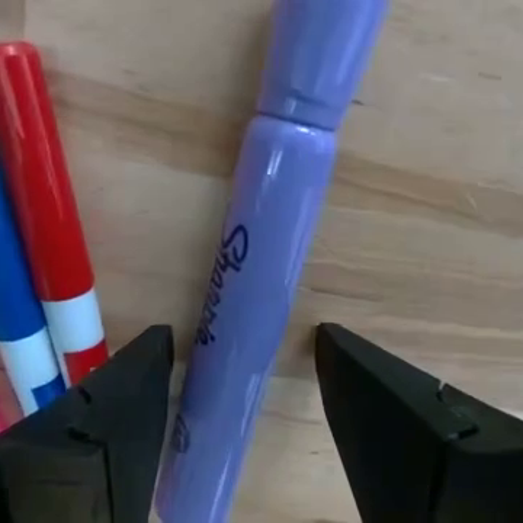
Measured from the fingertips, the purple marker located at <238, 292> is 21 millimetres away.
